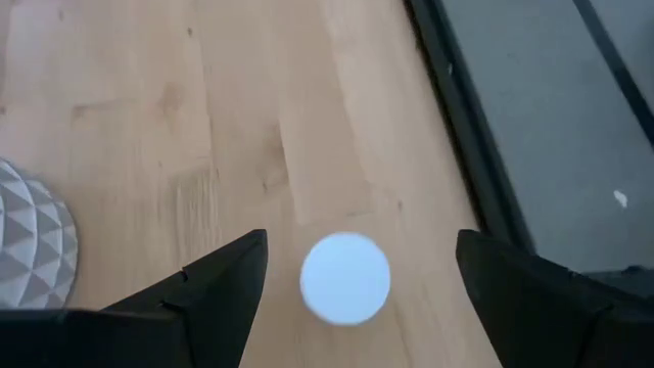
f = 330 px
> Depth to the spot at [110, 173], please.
0.217 m.
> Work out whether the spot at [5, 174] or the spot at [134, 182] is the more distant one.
The spot at [134, 182].
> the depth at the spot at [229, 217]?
0.210 m.
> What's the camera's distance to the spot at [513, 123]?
0.235 m.
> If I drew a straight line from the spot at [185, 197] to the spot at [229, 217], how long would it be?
0.032 m.
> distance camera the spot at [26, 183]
0.181 m.
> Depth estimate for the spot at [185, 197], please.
0.213 m.
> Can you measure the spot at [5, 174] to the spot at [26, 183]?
0.011 m.
